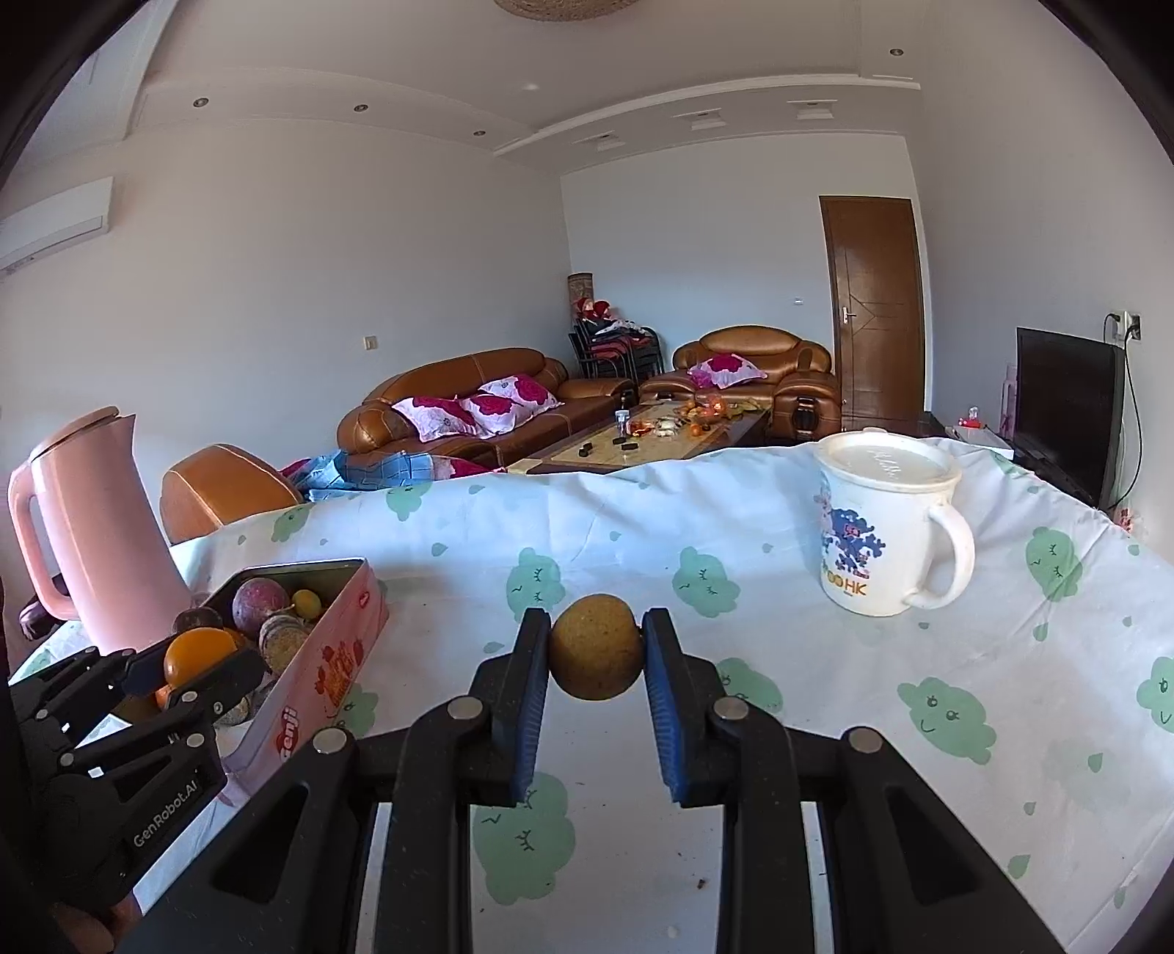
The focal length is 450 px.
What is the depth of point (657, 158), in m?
3.464
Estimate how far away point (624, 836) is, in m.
0.144
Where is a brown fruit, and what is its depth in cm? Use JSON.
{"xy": [596, 646], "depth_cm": 10.5}
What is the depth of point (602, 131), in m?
2.960
